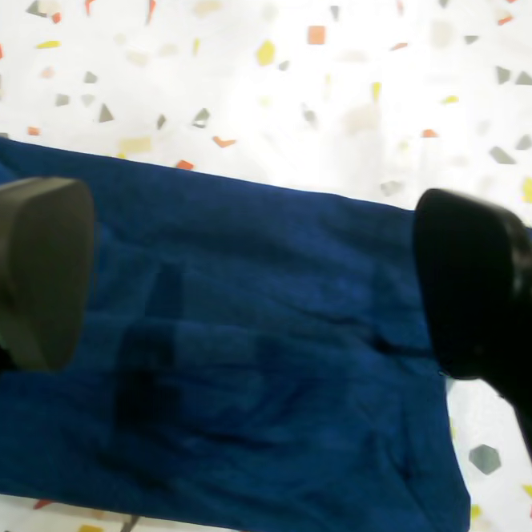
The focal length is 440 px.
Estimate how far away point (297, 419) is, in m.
0.215
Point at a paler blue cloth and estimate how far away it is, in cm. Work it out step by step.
Pixel: (242, 411)
Edge pixels: (71, 502), (127, 162)
Size in pixels = √((127 - 71)² + (502 - 162)²) = 345 px
Real size ≈ 18.0 cm
Distance = focal length · real size / size in pixels = 440 · 18.0 / 345 = 23.0 cm
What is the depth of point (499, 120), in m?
0.203
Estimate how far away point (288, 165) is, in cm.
21.6
